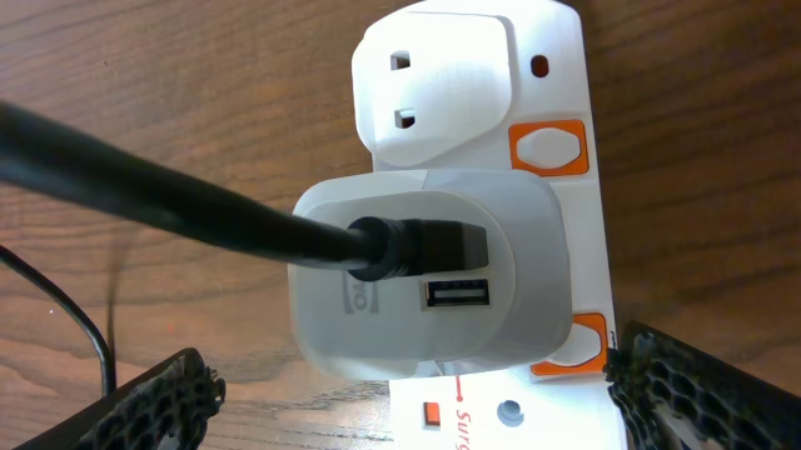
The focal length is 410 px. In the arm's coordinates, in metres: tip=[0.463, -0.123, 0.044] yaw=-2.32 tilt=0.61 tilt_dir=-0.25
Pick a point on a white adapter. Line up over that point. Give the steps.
White adapter: pixel (468, 320)
Going straight down, the gripper lands at: (396, 372)
Error right in the image: about 0.017 m
Error up in the image: about 0.014 m
Image right, in the arm's axes = (cos(yaw), sin(yaw)) = (cos(-2.32), sin(-2.32)) = (-0.681, -0.732)
Image up, in the arm's axes = (-sin(yaw), cos(yaw)) = (0.732, -0.681)
Move = error right * image right + error up * image up = 0.017 * (-0.681, -0.732) + 0.014 * (0.732, -0.681) = (-0.001, -0.022) m
Goal = tip + move = (0.463, -0.123) + (-0.001, -0.022) = (0.462, -0.145) m
Distance to move = sqrt((-0.001)^2 + (-0.022)^2) = 0.022 m
Lined up already (within 0.02 m)? 0.022 >= 0.02, so no
